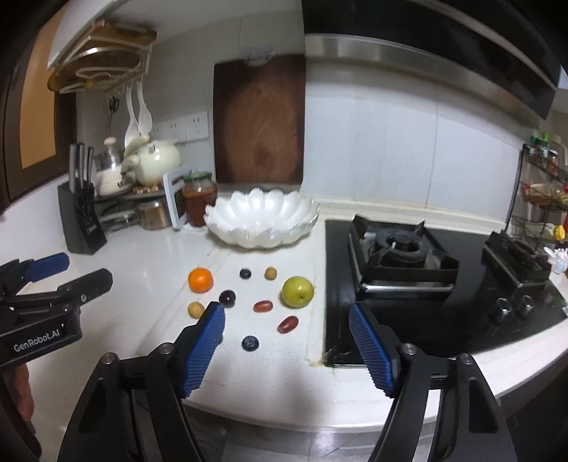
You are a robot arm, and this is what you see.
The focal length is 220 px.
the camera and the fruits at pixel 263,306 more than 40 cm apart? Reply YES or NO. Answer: NO
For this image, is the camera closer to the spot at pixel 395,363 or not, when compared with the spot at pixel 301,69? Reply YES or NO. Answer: YES
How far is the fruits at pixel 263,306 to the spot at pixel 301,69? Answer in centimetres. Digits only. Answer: 57.7
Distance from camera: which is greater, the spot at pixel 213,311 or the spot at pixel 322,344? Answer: spot at pixel 322,344
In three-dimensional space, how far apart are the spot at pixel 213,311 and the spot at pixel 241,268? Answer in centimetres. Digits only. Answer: 32.7
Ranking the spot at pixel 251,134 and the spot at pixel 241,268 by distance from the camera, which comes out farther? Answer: spot at pixel 251,134
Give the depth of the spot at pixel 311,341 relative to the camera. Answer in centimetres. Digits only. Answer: 27.5
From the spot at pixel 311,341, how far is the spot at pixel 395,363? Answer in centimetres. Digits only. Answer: 22.8
